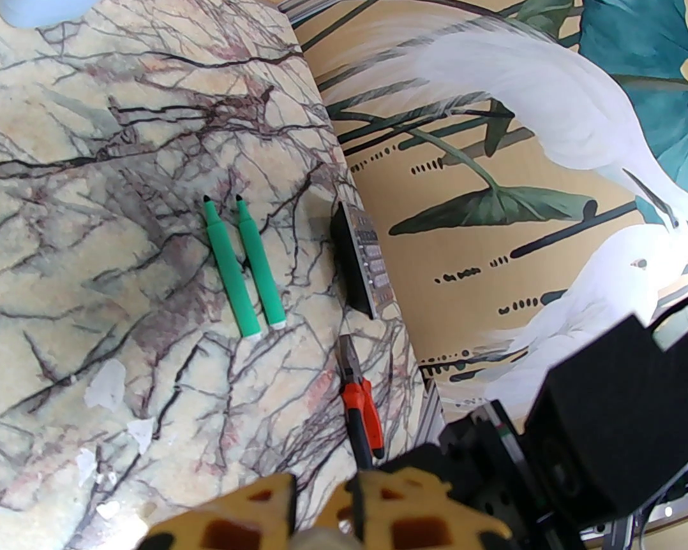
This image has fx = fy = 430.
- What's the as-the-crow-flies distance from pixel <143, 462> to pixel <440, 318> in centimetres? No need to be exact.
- Pixel <440, 318> lies at a distance from pixel <143, 462> of about 60 cm.
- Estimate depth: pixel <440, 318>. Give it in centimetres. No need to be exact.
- From the lens, pixel <440, 318> is about 75 cm away.
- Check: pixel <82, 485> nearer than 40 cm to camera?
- yes
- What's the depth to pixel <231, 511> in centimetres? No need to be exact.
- The range from the camera to pixel <231, 511> is 7 cm.
